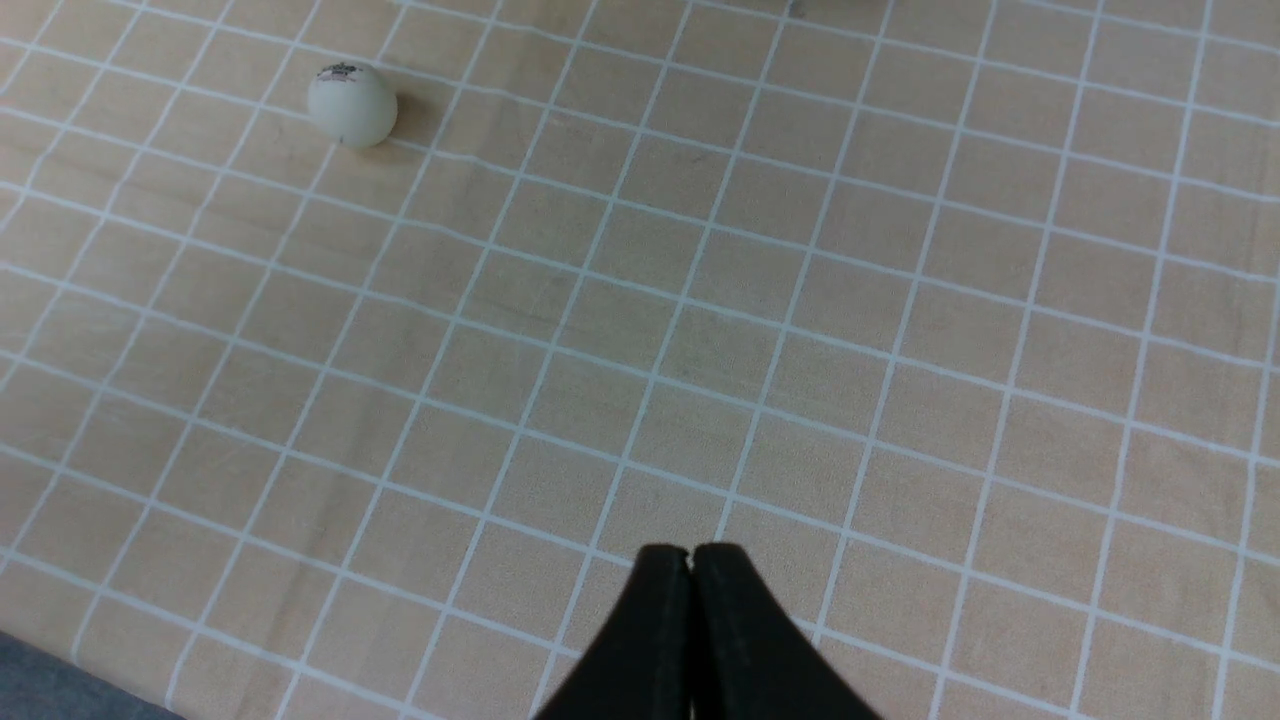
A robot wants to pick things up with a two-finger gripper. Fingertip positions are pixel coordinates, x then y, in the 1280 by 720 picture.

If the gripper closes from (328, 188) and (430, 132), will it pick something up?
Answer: No

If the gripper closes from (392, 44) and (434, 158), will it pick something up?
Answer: No

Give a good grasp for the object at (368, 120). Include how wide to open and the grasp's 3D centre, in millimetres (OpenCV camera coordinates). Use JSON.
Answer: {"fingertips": [[322, 159], [404, 82]], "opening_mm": 55, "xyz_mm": [-143, -124, 442]}

